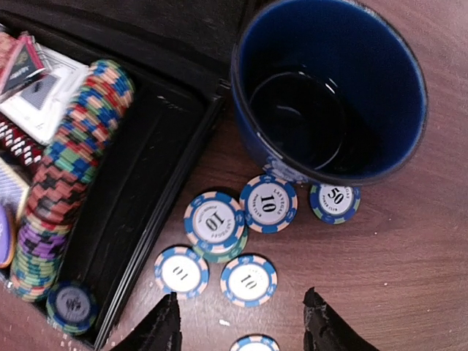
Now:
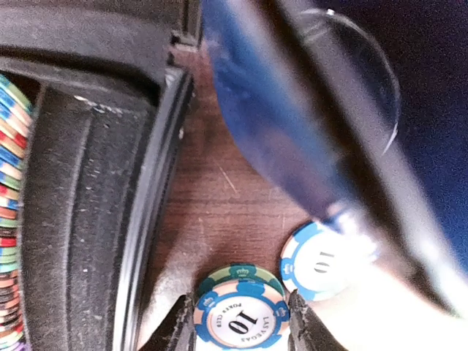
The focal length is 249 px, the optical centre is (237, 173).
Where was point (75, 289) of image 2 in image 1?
[120, 209]
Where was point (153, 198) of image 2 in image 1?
[194, 151]
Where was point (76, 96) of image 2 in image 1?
[158, 96]
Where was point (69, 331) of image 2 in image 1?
[100, 242]
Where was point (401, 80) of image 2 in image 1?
[348, 120]
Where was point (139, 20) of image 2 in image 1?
[205, 68]
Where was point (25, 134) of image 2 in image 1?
[127, 107]
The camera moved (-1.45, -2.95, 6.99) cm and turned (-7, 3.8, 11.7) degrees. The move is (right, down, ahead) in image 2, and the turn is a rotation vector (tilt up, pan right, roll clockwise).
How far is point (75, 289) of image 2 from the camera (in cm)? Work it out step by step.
In image 1: (120, 209)
Lens distortion: too large to triangulate
Depth by eye: about 8.8 cm
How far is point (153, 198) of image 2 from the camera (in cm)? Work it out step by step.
In image 1: (194, 151)
Lens distortion: small
Corrected for the turn = (194, 151) rotated by (7, -3.8, -11.7) degrees = (169, 131)
Parallax in y = 131 - 198 = -67 px
Pixels from centre = 131 - 173 = -42 px
Depth = (focal length * move down - pixels from centre * move ahead) / parallax = (249 * (-2.95) - (-42) * 6.99) / (-67) = (-734.55 - (-293.58)) / (-67) = -440.97 / (-67) = 6.6 cm
